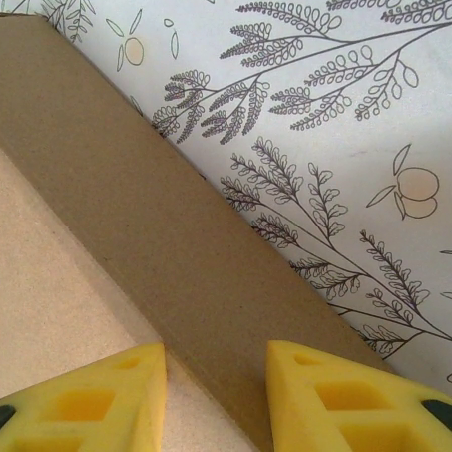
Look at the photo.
Input: Where do I need to move, side to side and up and down, to be pointing at the box near (74, 242)?
(A) right by 1.4 inches, then down by 0.9 inches
(B) left by 1.4 inches, then down by 0.9 inches
(C) left by 1.4 inches, then up by 0.9 inches
(D) right by 1.4 inches, then up by 0.9 inches
Output: C
Input: Tell me the along-axis distance from the gripper's tips to the box near (74, 242). Report lengths in inches.
Output: 0.6 inches
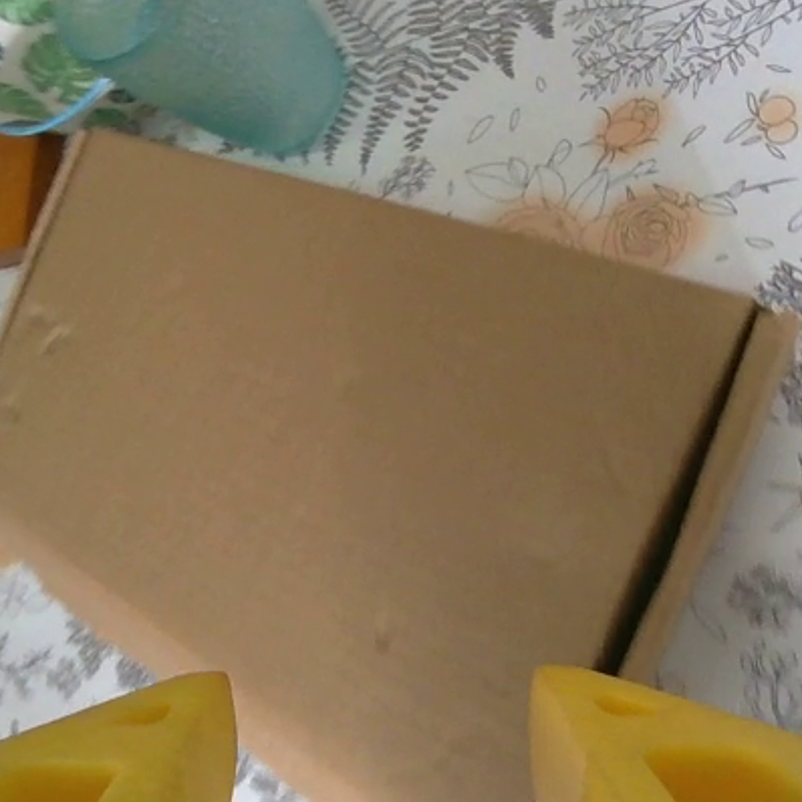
Input: Where do I need to move, side to side and up and down, to be pointing at the teal cup near (190, 15)?
(A) left by 2.3 inches, then up by 3.1 inches
(B) left by 2.3 inches, then down by 3.1 inches
(C) right by 2.3 inches, then down by 3.1 inches
(D) right by 2.3 inches, then up by 3.1 inches
Output: A
Input: Tell me the along-axis distance from the gripper's tips to the teal cup near (190, 15).
(A) 4.3 inches
(B) 8.3 inches
Output: B
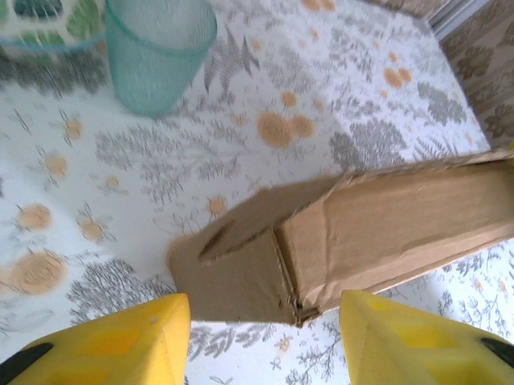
Input: Where do I need to move, side to side and up and down, to be pointing at the leaf-patterned bowl near (40, 30)?
(A) left by 7.4 inches, then up by 3.2 inches
(B) right by 7.4 inches, then up by 3.2 inches
(C) right by 7.4 inches, then down by 3.2 inches
(D) left by 7.4 inches, then down by 3.2 inches
Output: A
Input: Tell me the along-axis distance from the gripper's tips to the teal tumbler near (157, 48).
(A) 13.9 inches
(B) 4.0 inches
(C) 6.0 inches
(D) 9.2 inches
Output: C
